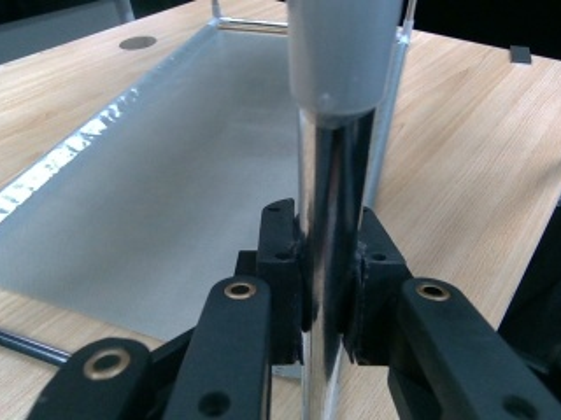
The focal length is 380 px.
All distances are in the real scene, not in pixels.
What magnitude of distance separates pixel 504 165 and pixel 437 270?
130 millimetres

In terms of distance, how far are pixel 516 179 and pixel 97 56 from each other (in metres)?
0.489

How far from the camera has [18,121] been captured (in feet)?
1.208

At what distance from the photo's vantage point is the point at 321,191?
67 mm

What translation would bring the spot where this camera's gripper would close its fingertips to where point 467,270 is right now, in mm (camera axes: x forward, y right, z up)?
(113, 101, -29)

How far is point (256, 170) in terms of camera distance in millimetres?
300

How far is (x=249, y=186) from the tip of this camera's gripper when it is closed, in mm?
179

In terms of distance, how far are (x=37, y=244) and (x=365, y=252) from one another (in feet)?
0.806

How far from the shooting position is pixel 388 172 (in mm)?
294

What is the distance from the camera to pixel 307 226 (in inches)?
2.88

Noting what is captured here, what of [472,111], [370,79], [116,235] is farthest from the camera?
[472,111]

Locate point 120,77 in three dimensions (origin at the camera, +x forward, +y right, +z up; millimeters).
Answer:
(434, -185, 153)

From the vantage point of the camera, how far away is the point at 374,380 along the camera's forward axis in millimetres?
179

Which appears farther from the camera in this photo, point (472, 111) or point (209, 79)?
point (209, 79)

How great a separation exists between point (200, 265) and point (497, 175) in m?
0.228

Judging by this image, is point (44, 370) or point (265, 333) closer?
point (265, 333)

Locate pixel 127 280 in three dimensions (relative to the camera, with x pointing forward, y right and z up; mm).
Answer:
(226, -92, -43)

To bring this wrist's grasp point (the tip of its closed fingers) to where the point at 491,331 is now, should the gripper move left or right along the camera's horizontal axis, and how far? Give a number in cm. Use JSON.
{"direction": "right", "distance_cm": 2.5}

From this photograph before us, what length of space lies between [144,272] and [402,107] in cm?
27.7

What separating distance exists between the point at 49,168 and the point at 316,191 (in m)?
0.312

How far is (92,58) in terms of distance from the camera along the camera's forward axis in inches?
18.73

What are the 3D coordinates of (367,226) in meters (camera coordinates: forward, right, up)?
(0.095, 0.022, -0.004)

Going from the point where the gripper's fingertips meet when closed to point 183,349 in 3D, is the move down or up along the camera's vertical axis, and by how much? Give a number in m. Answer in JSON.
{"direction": "down", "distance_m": 0.019}

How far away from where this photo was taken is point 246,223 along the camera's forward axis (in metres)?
0.258

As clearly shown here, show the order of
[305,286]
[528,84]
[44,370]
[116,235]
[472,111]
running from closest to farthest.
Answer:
[305,286] → [44,370] → [116,235] → [472,111] → [528,84]

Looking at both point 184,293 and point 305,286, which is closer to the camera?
point 305,286

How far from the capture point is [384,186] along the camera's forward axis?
0.282 metres
